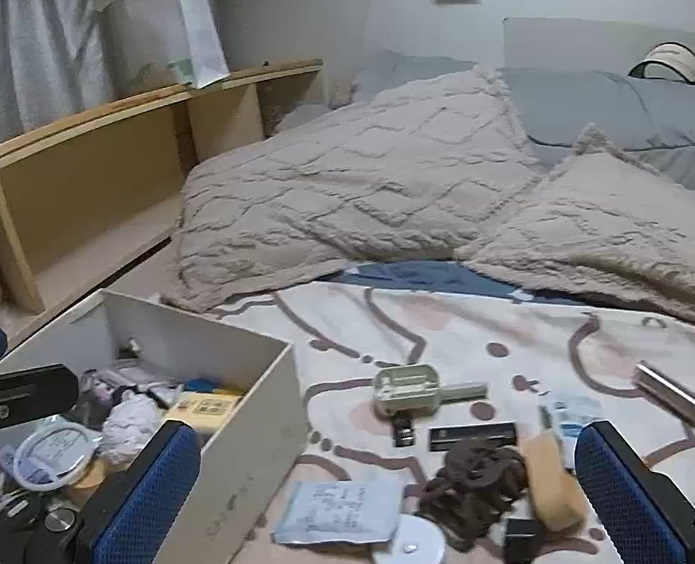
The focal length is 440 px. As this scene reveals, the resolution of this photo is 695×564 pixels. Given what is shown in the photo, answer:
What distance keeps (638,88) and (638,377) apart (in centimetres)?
65.7

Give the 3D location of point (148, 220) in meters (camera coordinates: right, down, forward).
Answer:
(-0.456, -0.141, 0.944)

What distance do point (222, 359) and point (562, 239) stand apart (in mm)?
432

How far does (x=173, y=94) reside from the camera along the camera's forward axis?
807mm

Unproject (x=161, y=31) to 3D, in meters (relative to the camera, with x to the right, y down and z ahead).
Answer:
(-0.396, -0.518, 0.763)

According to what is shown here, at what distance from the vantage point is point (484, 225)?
65.9cm

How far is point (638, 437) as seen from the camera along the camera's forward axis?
30.9 cm

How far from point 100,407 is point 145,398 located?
0.218 feet

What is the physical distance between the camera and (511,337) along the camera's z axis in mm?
454

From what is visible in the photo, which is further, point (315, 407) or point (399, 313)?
point (399, 313)

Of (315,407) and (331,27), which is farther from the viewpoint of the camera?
(331,27)

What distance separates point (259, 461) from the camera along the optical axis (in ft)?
1.023

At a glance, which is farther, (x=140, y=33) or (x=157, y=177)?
(x=157, y=177)

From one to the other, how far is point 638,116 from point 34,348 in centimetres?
99.8

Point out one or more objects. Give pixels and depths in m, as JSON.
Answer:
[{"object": "paper packet", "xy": [338, 512], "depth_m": 0.298}, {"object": "flat white disc", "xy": [411, 553], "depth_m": 0.261}]

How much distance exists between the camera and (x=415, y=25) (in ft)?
3.585

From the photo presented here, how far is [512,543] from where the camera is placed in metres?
0.246

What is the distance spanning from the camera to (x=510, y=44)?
0.999 m
